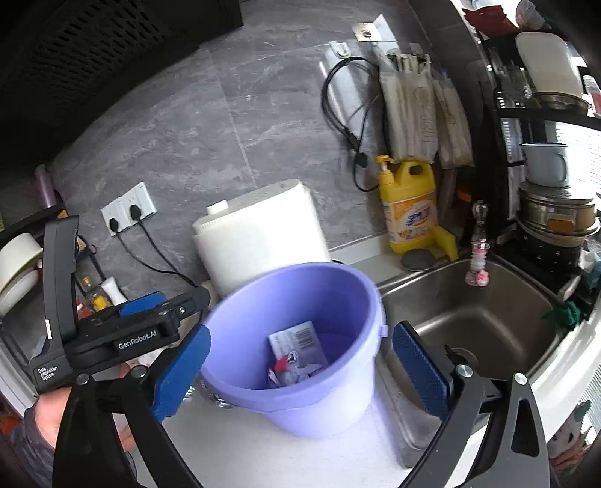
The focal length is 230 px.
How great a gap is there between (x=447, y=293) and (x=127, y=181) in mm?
839

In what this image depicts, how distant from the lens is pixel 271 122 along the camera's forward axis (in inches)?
17.57

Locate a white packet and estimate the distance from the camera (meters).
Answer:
(297, 344), 0.302 meters

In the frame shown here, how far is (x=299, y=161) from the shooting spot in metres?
0.489

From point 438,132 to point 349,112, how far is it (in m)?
0.213

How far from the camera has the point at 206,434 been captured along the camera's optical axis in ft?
0.846

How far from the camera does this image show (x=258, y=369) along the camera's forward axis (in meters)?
0.290

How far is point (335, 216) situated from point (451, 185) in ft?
1.078

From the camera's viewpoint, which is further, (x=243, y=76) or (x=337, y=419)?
(x=243, y=76)

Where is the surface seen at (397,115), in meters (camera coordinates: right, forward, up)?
(0.212, 0.402, 0.310)

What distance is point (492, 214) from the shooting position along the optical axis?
1.254 feet

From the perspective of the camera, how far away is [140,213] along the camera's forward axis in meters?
0.470

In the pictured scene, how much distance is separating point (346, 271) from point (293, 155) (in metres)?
0.339

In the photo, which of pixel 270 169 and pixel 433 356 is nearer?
pixel 433 356

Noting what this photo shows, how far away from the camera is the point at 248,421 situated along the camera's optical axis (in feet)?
0.901

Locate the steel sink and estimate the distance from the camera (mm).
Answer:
(488, 323), 398 mm

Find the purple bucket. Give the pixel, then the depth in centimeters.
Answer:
(301, 390), 13.8 centimeters

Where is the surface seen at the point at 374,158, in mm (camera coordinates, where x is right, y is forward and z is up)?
(175, 492, 233)

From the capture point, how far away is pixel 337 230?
0.564 metres

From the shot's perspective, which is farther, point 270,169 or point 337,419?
point 270,169
